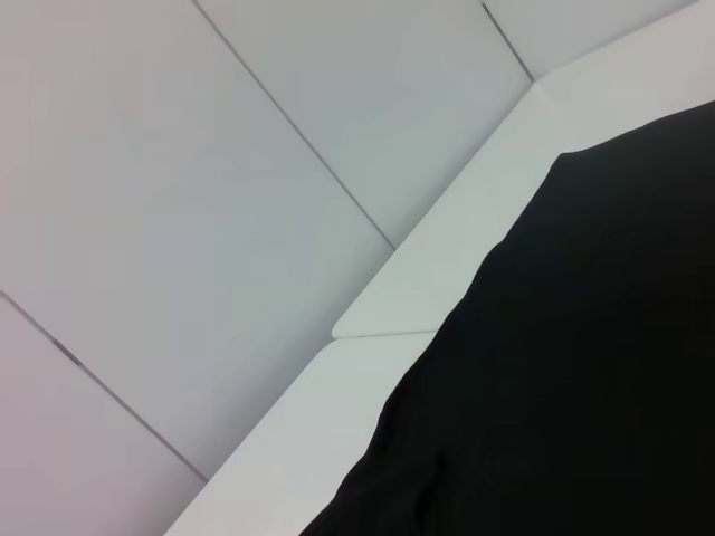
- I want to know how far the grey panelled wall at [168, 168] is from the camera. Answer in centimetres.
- Maybe 80.2 centimetres.
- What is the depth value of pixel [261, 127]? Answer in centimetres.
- Depth: 86.5 centimetres.
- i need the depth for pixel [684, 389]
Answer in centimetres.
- Somewhere near 39.4 centimetres.
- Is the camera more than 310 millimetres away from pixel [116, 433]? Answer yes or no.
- yes
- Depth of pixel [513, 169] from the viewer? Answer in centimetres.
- Somewhere near 87.0 centimetres.
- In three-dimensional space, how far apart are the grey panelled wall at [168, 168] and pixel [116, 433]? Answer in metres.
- Just about 0.310 metres.
